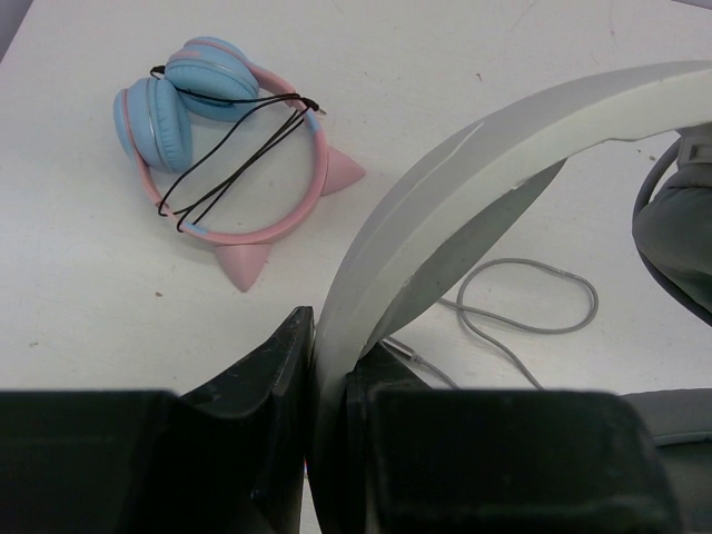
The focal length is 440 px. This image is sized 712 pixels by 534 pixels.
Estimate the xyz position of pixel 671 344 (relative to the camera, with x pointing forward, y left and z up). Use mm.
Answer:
(419, -314, -71)

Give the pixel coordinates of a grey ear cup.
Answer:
(679, 238)

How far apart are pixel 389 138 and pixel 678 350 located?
353mm

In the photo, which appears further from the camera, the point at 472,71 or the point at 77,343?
the point at 472,71

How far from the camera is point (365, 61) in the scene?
48.2cm

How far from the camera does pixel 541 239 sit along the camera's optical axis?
440 millimetres

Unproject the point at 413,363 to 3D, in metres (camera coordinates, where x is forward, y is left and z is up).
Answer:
(0.407, -0.061, -0.086)

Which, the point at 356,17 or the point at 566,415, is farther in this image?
the point at 356,17

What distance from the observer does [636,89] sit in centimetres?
6.8

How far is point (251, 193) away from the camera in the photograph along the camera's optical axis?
441 millimetres

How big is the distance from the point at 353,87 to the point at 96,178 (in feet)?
0.93

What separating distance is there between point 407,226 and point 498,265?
1.235 ft

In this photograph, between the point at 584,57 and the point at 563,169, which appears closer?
the point at 563,169

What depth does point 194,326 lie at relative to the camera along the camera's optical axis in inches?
16.08

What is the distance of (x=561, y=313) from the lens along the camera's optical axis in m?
0.42

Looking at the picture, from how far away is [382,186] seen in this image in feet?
1.47

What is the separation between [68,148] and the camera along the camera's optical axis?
1.464 feet

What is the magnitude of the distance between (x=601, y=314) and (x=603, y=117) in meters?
0.41
